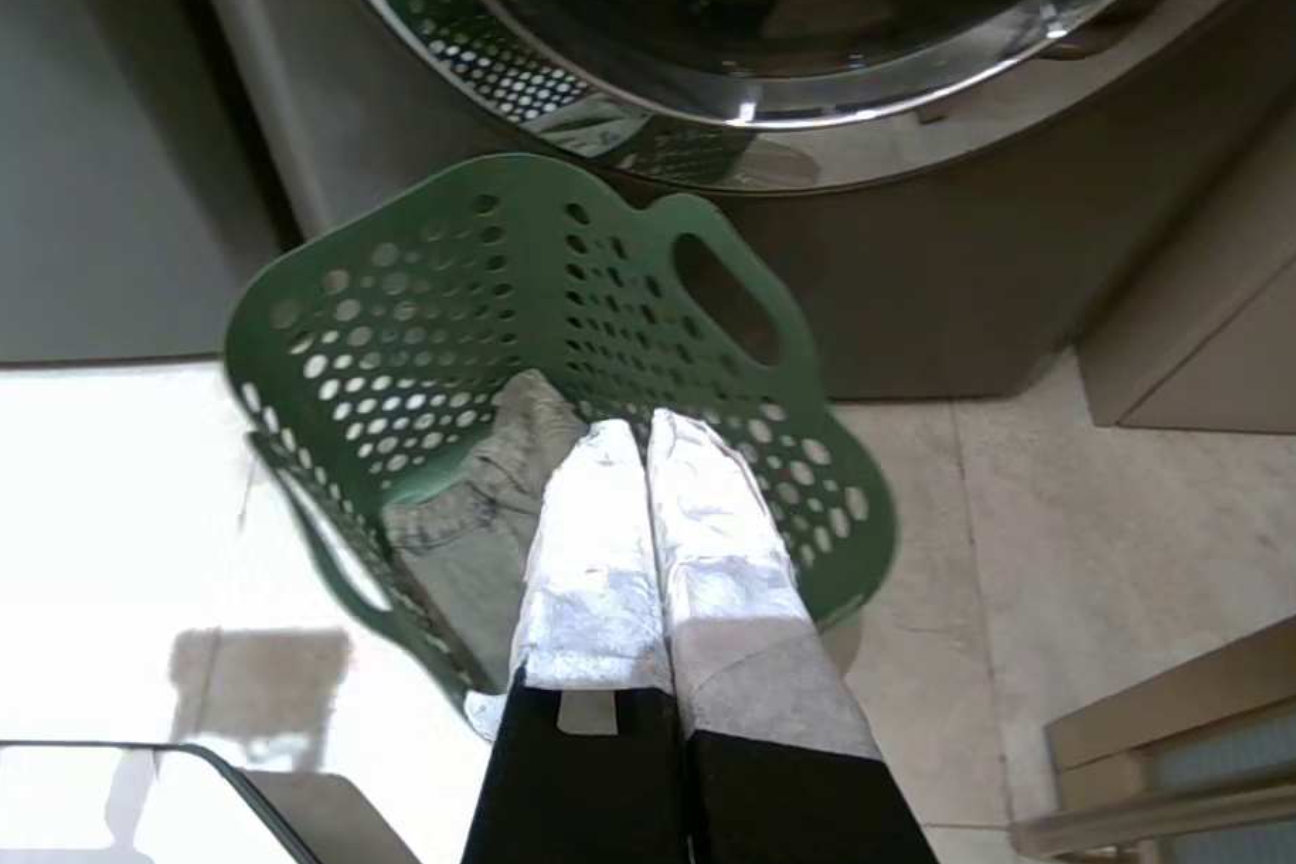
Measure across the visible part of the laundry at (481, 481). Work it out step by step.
Actual size ≈ 21.6 cm
Endpoints: (439, 614), (514, 378)
Size in pixels = √((514 − 439)² + (614 − 378)²) = 248 px
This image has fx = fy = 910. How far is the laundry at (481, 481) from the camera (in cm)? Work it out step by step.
Depth = focal length × actual size / size in pixels = 910 × 21.6 / 248 = 79.3 cm
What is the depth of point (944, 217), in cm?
64.9
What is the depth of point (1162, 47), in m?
0.516
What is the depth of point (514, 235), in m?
0.672
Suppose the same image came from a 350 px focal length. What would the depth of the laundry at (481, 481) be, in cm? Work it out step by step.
Depth = focal length × actual size / size in pixels = 350 × 21.6 / 248 = 30.5 cm
